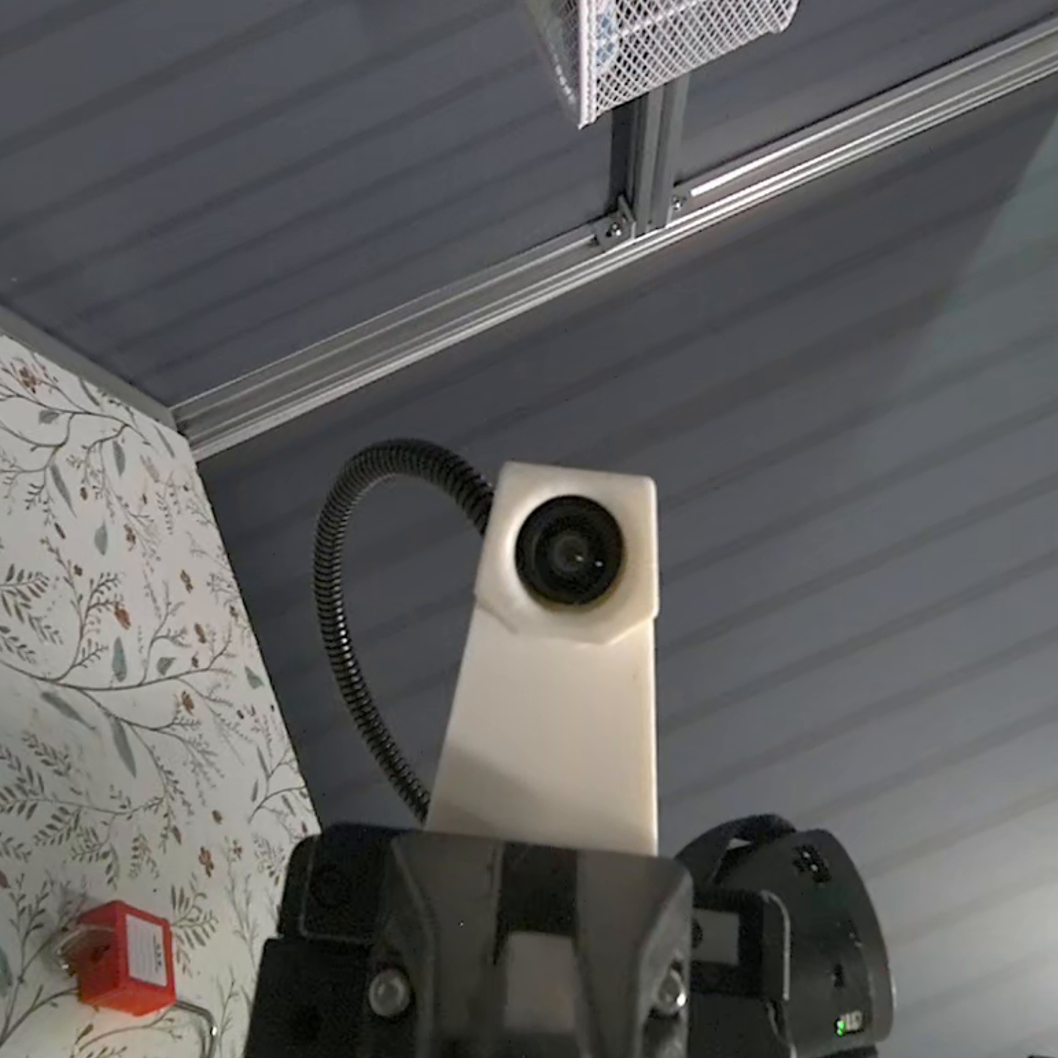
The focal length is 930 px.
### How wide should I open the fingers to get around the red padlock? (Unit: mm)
Approximately 48mm.

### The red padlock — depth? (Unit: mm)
Approximately 411mm.

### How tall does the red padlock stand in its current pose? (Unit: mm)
Approximately 22mm.

